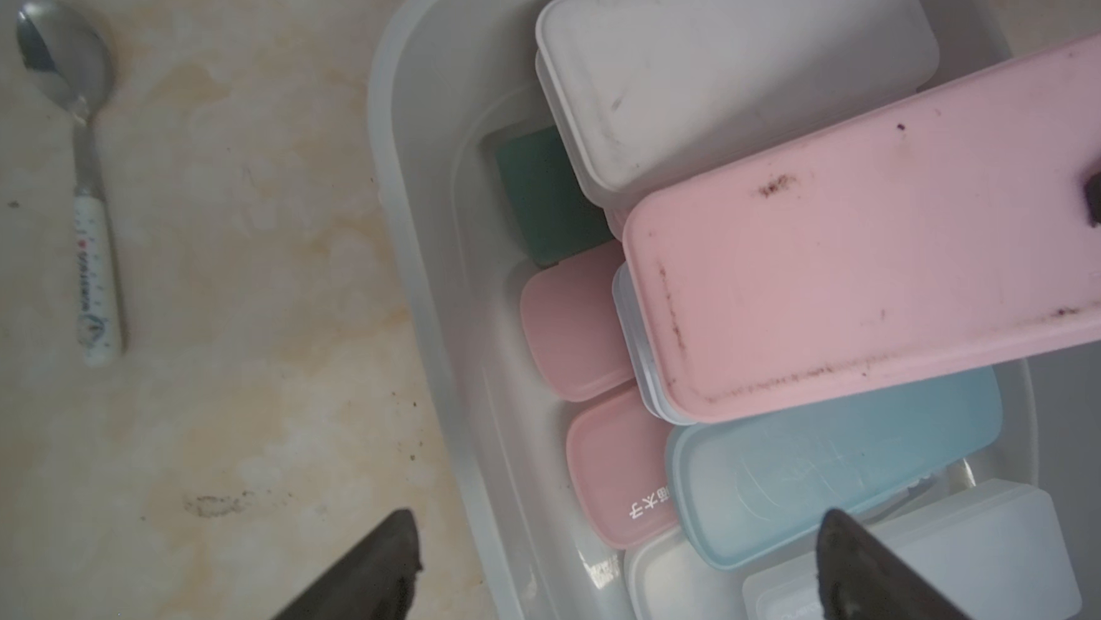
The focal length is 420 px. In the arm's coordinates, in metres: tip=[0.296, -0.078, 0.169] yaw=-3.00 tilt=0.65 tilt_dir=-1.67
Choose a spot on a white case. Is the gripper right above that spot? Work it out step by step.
White case: at (724, 56)
Spot straight below the gripper: (555, 416)
Error right in the image ≈ 0.068 m
Error up in the image ≈ 0.161 m
Image right, in the arm's axes = (cos(yaw), sin(yaw)) = (cos(-3.00), sin(-3.00)) = (-0.990, -0.141)
Image up, in the arm's axes = (-sin(yaw), cos(yaw)) = (0.141, -0.990)
Move = error right × image right + error up × image up = 0.068 × (-0.990, -0.141) + 0.161 × (0.141, -0.990) = (-0.045, -0.169) m
Goal = tip + move = (0.296, -0.078) + (-0.045, -0.169) = (0.251, -0.247) m
Distance to move = √((-0.045)² + (-0.169)²) = 0.175 m
Lined up (within 0.02 m)? 0.175 ≥ 0.02, so no
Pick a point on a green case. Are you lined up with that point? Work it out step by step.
Green case: at (543, 192)
Spot straight below the gripper: (555, 416)
Error right in the image ≈ -0.011 m
Error up in the image ≈ 0.119 m
Image right, in the arm's axes = (cos(yaw), sin(yaw)) = (cos(-3.00), sin(-3.00)) = (-0.990, -0.141)
Image up, in the arm's axes = (-sin(yaw), cos(yaw)) = (0.141, -0.990)
Move = error right × image right + error up × image up = -0.011 × (-0.990, -0.141) + 0.119 × (0.141, -0.990) = (0.028, -0.116) m
Goal = tip + move = (0.296, -0.078) + (0.028, -0.116) = (0.324, -0.194) m
Distance to move = √(0.028² + (-0.116)²) = 0.119 m
Lined up (within 0.02 m)? 0.119 ≥ 0.02, so no
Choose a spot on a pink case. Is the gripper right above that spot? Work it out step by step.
Pink case: at (899, 264)
Spot straight below the gripper: (555, 416)
Error right in the image ≈ 0.112 m
Error up in the image ≈ 0.064 m
Image right, in the arm's axes = (cos(yaw), sin(yaw)) = (cos(-3.00), sin(-3.00)) = (-0.990, -0.141)
Image up, in the arm's axes = (-sin(yaw), cos(yaw)) = (0.141, -0.990)
Move = error right × image right + error up × image up = 0.112 × (-0.990, -0.141) + 0.064 × (0.141, -0.990) = (-0.102, -0.079) m
Goal = tip + move = (0.296, -0.078) + (-0.102, -0.079) = (0.194, -0.157) m
Distance to move = √((-0.102)² + (-0.079)²) = 0.129 m
Lined up (within 0.02 m)? 0.129 ≥ 0.02, so no
